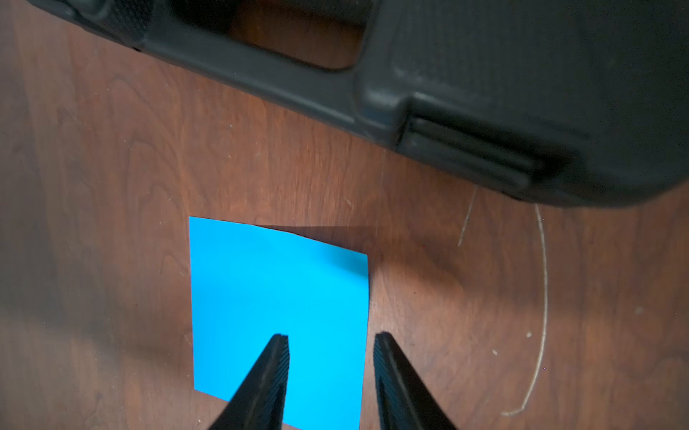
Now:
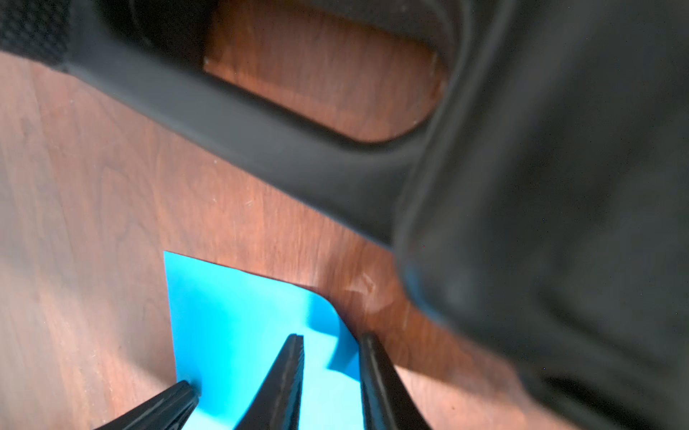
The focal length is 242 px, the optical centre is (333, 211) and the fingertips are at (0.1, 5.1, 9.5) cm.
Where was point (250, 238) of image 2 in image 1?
[258, 183]
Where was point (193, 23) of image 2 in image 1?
[223, 15]
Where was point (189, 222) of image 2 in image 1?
[207, 177]
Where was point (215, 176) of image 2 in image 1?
[230, 137]
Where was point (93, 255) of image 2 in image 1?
[116, 221]
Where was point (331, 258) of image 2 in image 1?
[321, 189]
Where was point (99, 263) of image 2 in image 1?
[122, 227]
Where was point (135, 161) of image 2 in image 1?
[162, 133]
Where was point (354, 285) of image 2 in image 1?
[338, 208]
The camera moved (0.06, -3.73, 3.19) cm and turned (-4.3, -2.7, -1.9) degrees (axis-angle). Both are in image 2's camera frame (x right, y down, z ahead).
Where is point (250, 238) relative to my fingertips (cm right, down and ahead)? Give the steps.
Match in image 1: (258, 183)
Lens distortion: small
Without the rotation = (258, 183) rotated by (4.3, 2.7, 1.9) degrees = (271, 163)
Disparity in y = 163 − 238 = -75 px
Pixels from centre = 163 − 211 = -48 px
Depth = (focal length × move down − pixels from centre × move ahead) ÷ disparity = (242 × (-3.73) − (-48) × 3.19) ÷ (-75) = (-902.66 − (-153.12)) ÷ (-75) = -749.54 ÷ (-75) = 10.0 cm
Right of the camera = (x − centre x) × depth ÷ focal length = (250 − 333) × 10.0 ÷ 242 = -3.4 cm
Down from the camera = (y − centre y) × depth ÷ focal length = (238 − 211) × 10.0 ÷ 242 = 1.1 cm
Offset = (right, down, depth) − fingertips = (-3.4, 1.1, 10.0) − (0.1, 5.1, 9.5) = (-3.5, -4.0, 0.5) cm
Between the fingers? no
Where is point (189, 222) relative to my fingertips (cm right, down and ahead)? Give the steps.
Match in image 1: (207, 177)
Lens distortion: small
Without the rotation = (207, 177) rotated by (4.3, 2.7, 1.9) degrees = (221, 155)
Disparity in y = 155 − 222 = -67 px
Pixels from centre = 155 − 211 = -56 px
Depth = (focal length × move down − pixels from centre × move ahead) ÷ disparity = (242 × (-3.73) − (-56) × 3.19) ÷ (-67) = (-902.66 − (-178.64)) ÷ (-67) = -724.02 ÷ (-67) = 10.8 cm
Right of the camera = (x − centre x) × depth ÷ focal length = (189 − 333) × 10.8 ÷ 242 = -6.4 cm
Down from the camera = (y − centre y) × depth ÷ focal length = (222 − 211) × 10.8 ÷ 242 = 0.5 cm
Offset = (right, down, depth) − fingertips = (-6.4, 0.5, 10.8) − (0.1, 5.1, 9.5) = (-6.5, -4.6, 1.3) cm
Between the fingers? no
